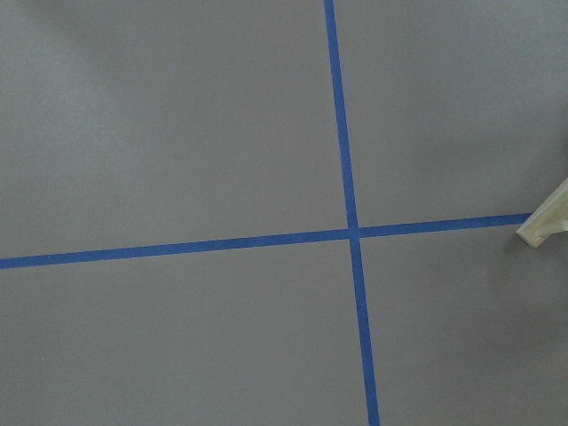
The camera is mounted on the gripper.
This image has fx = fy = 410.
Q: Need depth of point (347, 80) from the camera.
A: 16.8 inches.
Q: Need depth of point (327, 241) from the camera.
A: 15.9 inches.
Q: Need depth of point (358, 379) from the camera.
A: 15.2 inches.
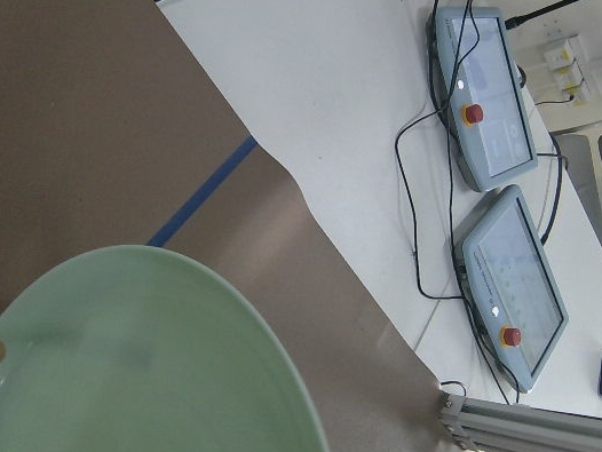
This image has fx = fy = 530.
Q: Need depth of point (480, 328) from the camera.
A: 33.8 inches.
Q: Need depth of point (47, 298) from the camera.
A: 9.0 inches.
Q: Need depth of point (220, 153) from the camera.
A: 17.4 inches.
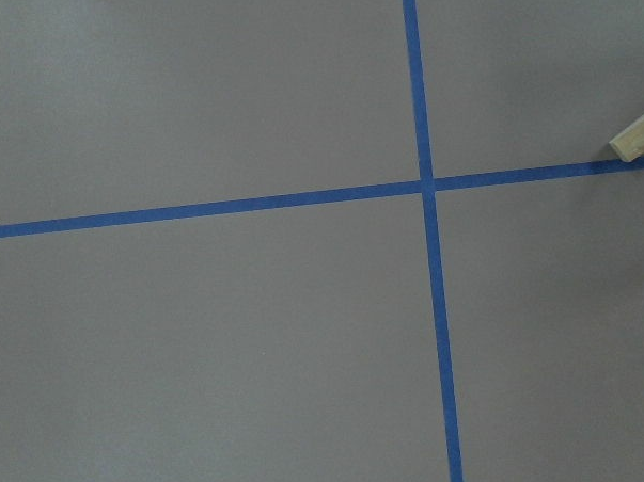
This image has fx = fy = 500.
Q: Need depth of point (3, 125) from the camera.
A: 16.1 inches.
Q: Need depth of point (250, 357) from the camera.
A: 15.9 inches.
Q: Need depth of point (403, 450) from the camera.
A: 15.7 inches.
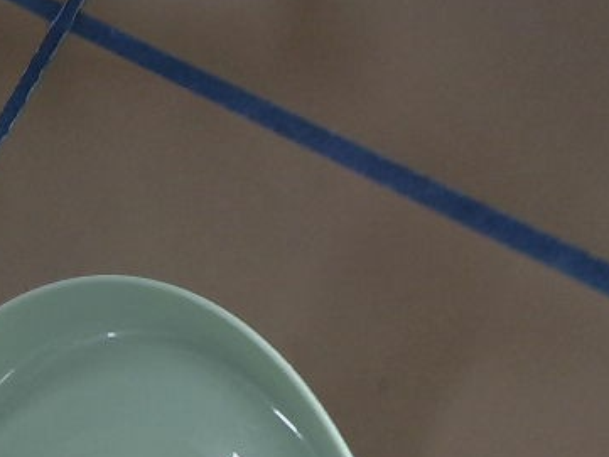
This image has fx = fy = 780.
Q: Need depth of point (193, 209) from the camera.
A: 12.5 inches.
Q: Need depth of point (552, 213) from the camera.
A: 10.7 inches.
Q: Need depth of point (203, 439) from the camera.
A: 8.2 inches.
